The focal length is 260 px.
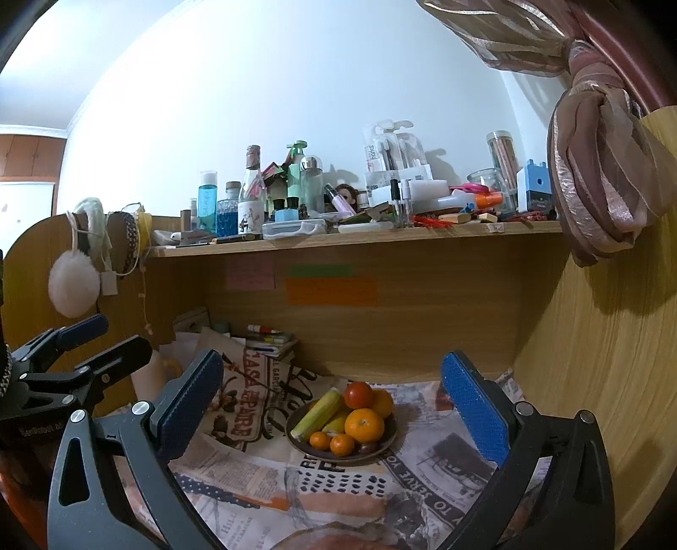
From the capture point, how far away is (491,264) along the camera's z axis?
459mm

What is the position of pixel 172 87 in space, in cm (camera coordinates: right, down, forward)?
(-61.5, -74.6, 66.0)

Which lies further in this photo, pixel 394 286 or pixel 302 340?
pixel 302 340

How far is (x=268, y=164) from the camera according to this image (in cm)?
58.9

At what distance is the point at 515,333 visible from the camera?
45.4cm

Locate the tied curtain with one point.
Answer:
(600, 178)

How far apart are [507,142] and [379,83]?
0.326 meters

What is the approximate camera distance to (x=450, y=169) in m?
0.474

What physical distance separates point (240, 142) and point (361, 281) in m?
0.489

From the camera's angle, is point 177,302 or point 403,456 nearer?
point 403,456

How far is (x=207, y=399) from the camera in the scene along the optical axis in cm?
8.5

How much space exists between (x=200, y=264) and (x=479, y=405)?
0.727 meters

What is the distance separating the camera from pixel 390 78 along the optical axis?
47.3 centimetres

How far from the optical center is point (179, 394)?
0.072m

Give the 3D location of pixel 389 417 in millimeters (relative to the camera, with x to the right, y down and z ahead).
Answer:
(106, 251, 423)

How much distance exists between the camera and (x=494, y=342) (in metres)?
0.473

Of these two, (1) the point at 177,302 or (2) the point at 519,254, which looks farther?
(1) the point at 177,302

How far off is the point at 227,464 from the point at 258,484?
6.6 cm
